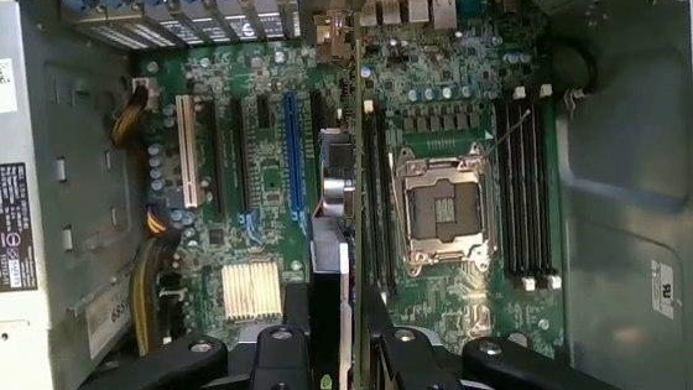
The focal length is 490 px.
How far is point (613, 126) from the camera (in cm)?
31.5
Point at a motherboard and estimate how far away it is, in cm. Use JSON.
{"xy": [458, 243], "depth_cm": 38.4}
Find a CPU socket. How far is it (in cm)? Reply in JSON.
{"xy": [443, 193], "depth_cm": 38.2}
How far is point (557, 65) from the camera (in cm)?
37.1
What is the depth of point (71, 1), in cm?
26.1
